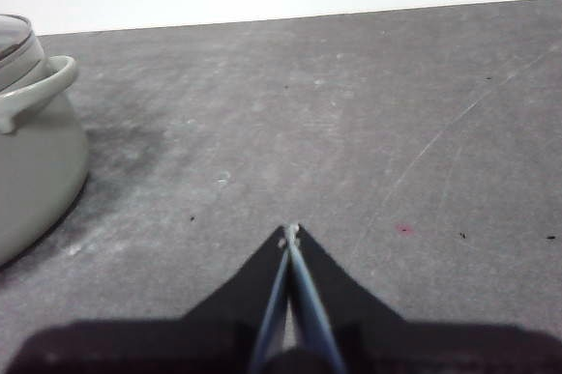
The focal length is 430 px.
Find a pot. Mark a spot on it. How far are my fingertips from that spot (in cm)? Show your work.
Where the fingertips would meet: at (289, 236), depth ≈ 13.4 cm
Pot: at (32, 151), depth ≈ 29.9 cm
Forward = object depth - fingertip depth = 29.9 - 13.4 = 16.5 cm
Right of the fingertips ≈ -17.5 cm
Down from the fingertips ≈ -2.7 cm
Total distance = sqrt(forward^2 + right^2 + down^2) = sqrt(16.5^2 + (-17.5)^2 + (-2.7)^2) = 24.2 cm
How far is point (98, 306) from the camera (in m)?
0.28
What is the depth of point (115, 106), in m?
0.54
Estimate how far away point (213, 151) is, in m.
0.42
